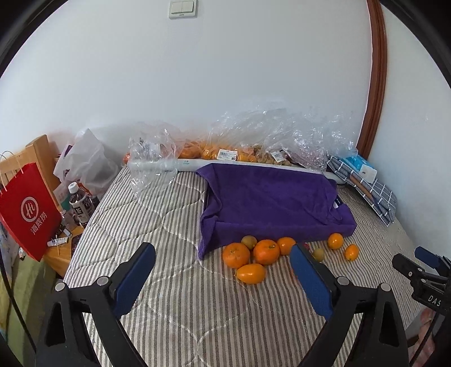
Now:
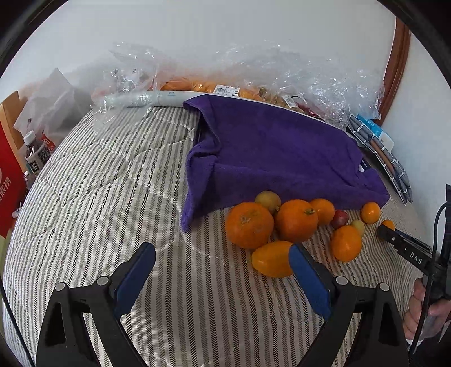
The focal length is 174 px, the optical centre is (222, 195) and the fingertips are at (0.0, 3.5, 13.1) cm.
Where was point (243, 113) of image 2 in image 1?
[238, 176]
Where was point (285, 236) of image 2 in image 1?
[257, 261]
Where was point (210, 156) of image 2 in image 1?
[214, 217]
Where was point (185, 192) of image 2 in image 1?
[200, 238]
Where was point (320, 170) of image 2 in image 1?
[294, 215]
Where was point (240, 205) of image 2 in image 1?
[230, 244]
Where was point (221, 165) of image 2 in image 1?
[220, 223]
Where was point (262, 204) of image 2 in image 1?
[244, 244]
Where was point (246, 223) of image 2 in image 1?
[232, 254]
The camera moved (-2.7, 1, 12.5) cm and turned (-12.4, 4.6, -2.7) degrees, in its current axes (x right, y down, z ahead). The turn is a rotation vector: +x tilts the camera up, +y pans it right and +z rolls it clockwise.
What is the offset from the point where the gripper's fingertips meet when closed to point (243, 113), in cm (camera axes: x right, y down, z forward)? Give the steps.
In image 1: (238, 176)
Lens distortion: too large to triangulate
Estimated depth ≈ 28.8 cm
Right of the camera ≈ 3.8 cm
Down from the camera ≈ -14.9 cm
Offset = (right, down, depth) − fingertips = (3.8, -14.9, 28.8) − (0.0, 3.5, 13.1) = (3.8, -18.4, 15.7) cm
Would the fingertips close on that exact spot? no
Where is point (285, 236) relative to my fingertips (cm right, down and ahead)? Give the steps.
In image 1: (257, 261)
Lens distortion: small
Corrected for the turn = (257, 261) rotated by (12.4, -4.6, 2.7) degrees = (239, 221)
Disparity in x = 239 − 285 = -46 px
Pixels from centre = 239 − 222 = 17 px
Depth = (focal length × move right − pixels from centre × move ahead) / disparity = (174 × (-2.7) − 17 × 12.5) / (-46) = (-469.8 − 212.5) / (-46) = -682.3 / (-46) = 14.8 cm
Right of the camera ≈ 5.7 cm
Down from the camera ≈ 3.7 cm
Offset = (right, down, depth) − fingertips = (5.7, 3.7, 14.8) − (0.0, 3.5, 13.1) = (5.7, 0.2, 1.7) cm
Would the fingertips close on that exact spot? no
